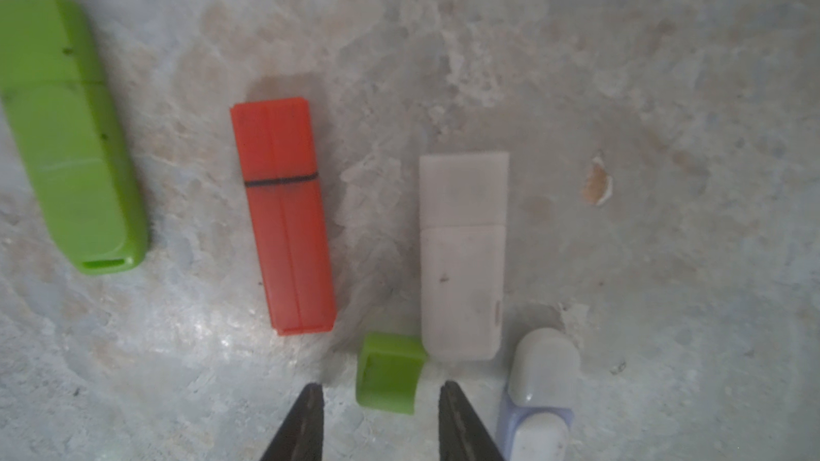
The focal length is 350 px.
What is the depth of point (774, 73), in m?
0.09
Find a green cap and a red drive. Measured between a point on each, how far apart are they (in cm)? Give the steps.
Green cap: pixel (389, 373), depth ≈ 9.4 cm
Red drive: pixel (283, 215), depth ≈ 8.4 cm
Gap in the image plane ≈ 4.8 cm
Depth gap = 9.4 - 8.4 = 1.0 cm
Total distance = sqrt(gap in the image plane^2 + depth gap^2) = sqrt(4.8^2 + 1.0^2) = 4.9 cm
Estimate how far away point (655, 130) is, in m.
0.09
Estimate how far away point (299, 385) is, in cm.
10.4
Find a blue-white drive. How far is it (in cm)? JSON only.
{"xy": [539, 408], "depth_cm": 9.9}
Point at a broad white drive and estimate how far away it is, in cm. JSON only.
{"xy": [462, 255], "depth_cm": 8.7}
